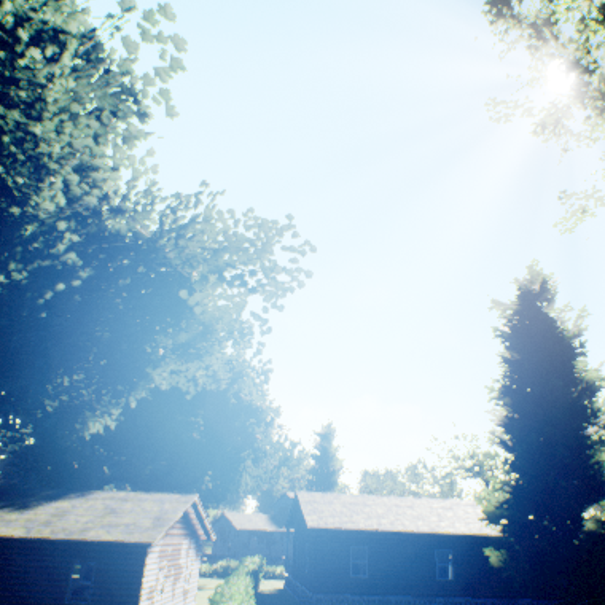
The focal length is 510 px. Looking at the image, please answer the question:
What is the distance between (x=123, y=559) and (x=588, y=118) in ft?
77.5

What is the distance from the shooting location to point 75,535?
20.7 metres

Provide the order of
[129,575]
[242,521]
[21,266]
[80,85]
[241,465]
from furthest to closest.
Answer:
[242,521] > [241,465] > [129,575] > [80,85] > [21,266]

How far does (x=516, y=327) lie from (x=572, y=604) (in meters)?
15.1

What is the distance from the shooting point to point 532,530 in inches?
1068

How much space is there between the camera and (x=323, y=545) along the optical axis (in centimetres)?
2791

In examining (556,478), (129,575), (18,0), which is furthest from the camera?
(556,478)

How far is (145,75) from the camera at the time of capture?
21.2 m

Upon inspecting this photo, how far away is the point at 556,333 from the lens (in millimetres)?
28776

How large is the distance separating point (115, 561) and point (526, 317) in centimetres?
2577

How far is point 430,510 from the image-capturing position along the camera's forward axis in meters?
31.8

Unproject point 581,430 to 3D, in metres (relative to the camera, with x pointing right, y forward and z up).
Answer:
(15.16, 26.74, -7.03)

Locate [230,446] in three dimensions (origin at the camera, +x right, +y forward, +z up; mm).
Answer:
(-6153, 43366, -12580)

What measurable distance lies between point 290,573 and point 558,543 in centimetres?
2103

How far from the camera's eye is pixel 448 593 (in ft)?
90.7

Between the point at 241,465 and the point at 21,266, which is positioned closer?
the point at 21,266

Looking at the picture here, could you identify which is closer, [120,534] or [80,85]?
[80,85]

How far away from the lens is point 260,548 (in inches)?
2767

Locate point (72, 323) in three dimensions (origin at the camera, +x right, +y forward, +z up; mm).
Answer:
(-8179, 18440, -856)

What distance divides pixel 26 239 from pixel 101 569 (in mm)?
14377

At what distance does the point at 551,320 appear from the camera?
29.5 m

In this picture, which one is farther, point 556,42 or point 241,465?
point 241,465

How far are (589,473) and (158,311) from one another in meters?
23.9
